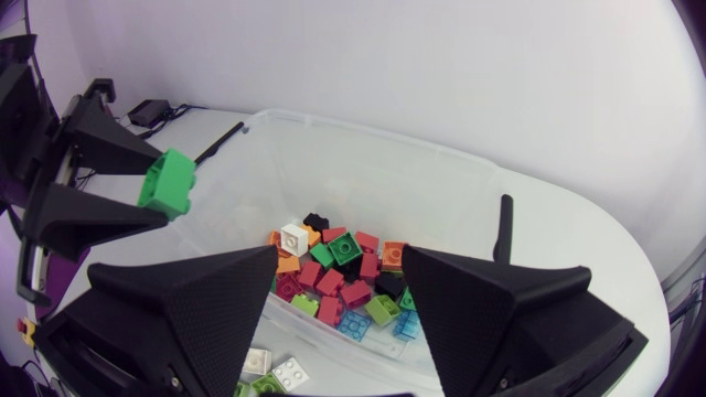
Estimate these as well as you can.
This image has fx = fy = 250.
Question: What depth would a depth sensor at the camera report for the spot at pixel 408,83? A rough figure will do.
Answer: 434 mm

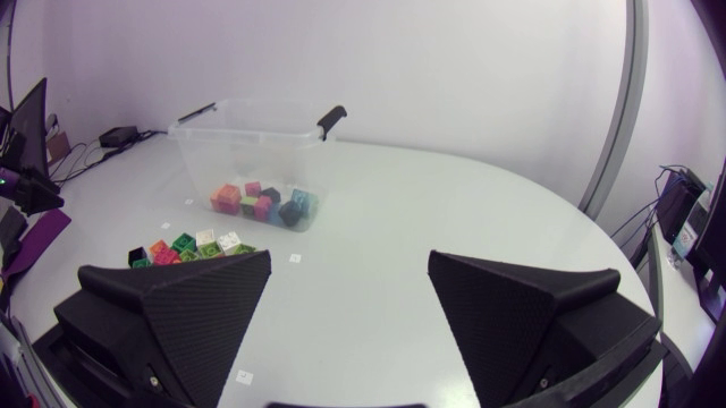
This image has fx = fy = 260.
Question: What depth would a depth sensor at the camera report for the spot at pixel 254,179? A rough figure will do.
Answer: 374 mm

